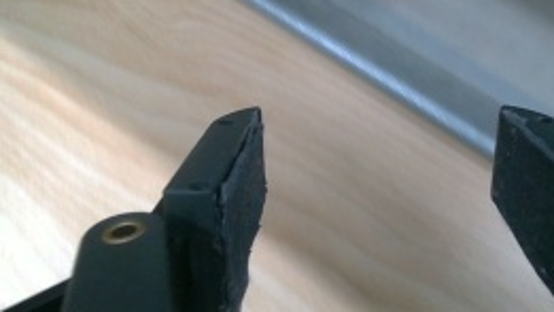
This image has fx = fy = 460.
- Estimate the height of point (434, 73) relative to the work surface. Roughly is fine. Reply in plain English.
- It's 0 in up.
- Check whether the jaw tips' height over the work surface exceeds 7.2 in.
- no
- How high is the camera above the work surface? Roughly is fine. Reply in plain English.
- It's 8 in up.
